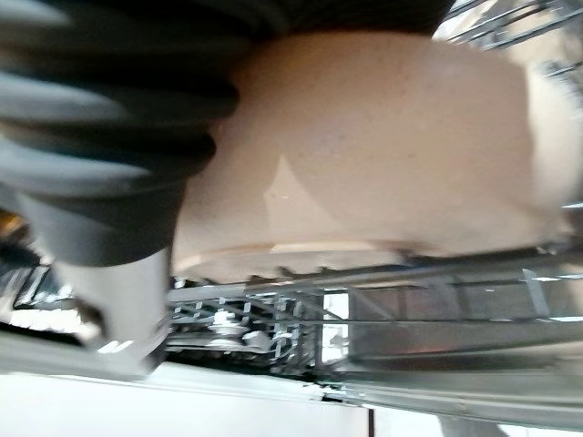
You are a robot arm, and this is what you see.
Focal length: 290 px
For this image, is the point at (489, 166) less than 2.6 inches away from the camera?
No
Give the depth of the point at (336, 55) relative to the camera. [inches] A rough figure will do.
Approximately 3 inches
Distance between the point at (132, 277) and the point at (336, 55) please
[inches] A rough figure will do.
Approximately 4 inches
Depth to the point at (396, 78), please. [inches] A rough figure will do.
Approximately 3 inches
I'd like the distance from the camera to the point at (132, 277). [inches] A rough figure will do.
Approximately 4 inches
